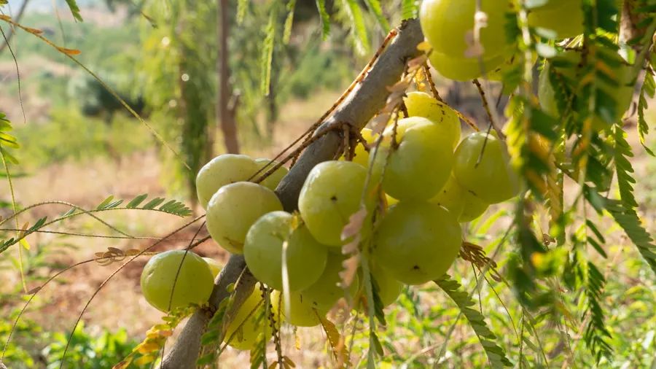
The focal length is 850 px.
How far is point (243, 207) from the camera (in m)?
0.340
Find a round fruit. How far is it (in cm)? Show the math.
Position in the image: (601, 84)
Opposite edges: (539, 79), (633, 91)
Apparent size = sqrt((633 - 539)^2 + (91 - 79)^2) = 95 px
Actual size ≈ 3.3 cm
Depth = focal length * actual size / apparent size = 850 * 3.3 / 95 = 29.5 cm
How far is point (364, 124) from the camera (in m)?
0.364
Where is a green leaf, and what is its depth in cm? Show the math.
Position in the image: (268, 52)
Opposite edges: (264, 94), (273, 5)
Apparent size = sqrt((273 - 264)^2 + (94 - 5)^2) = 89 px
Actual size ≈ 5.4 cm
Depth = focal length * actual size / apparent size = 850 * 5.4 / 89 = 51.6 cm
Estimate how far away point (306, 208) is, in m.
0.313
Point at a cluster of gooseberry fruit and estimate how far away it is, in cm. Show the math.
Position in the image: (331, 194)
Opposite edges: (144, 293), (506, 156)
Apparent size = sqrt((506 - 144)^2 + (293 - 156)^2) = 387 px
Actual size ≈ 14.9 cm
Depth = focal length * actual size / apparent size = 850 * 14.9 / 387 = 32.7 cm
